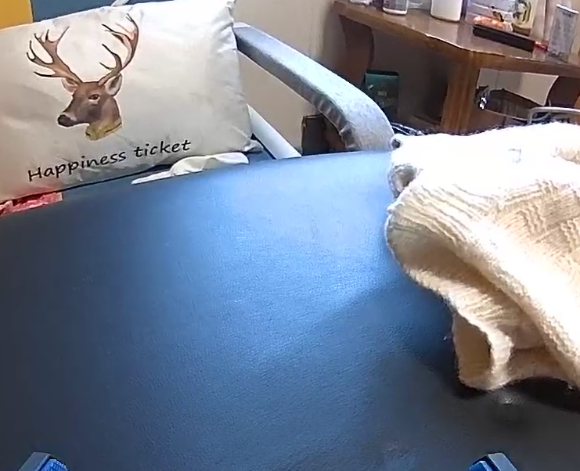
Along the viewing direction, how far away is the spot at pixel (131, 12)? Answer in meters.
0.726 m
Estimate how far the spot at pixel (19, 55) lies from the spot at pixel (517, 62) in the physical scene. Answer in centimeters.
90.7 cm
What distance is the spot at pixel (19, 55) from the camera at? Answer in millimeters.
647 mm
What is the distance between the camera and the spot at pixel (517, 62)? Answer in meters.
0.865 m
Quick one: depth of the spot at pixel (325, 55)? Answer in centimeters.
127.3 cm
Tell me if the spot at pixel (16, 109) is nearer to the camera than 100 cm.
Yes
